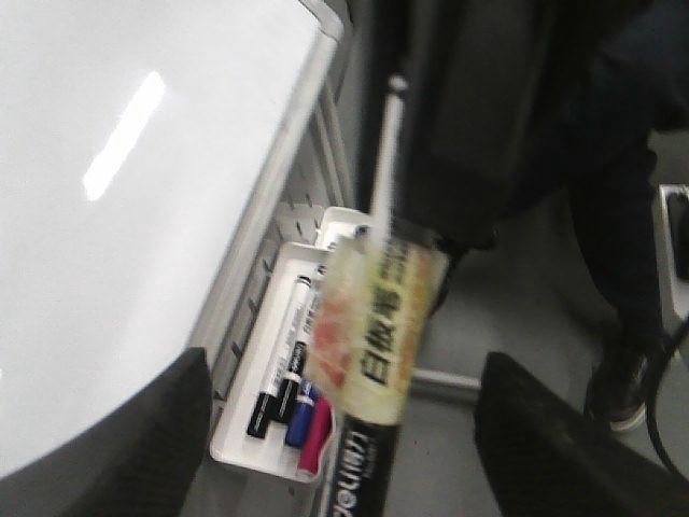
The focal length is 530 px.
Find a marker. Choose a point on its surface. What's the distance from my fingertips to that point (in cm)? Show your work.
Where the fingertips would meet: pixel (343, 388), depth ≈ 11.6 cm
Marker: pixel (266, 403), depth ≈ 43.1 cm
Forward = object depth - fingertip depth = 43.1 - 11.6 = 31.5 cm
Right of the fingertips ≈ -6.3 cm
Down from the fingertips ≈ 10.1 cm
Straight-line distance = sqrt(forward^2 + right^2 + down^2) = sqrt(31.5^2 + (-6.3)^2 + 10.1^2) = 33.7 cm
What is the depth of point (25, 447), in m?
0.22
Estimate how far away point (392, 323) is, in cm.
11.5
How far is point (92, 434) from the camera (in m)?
0.08
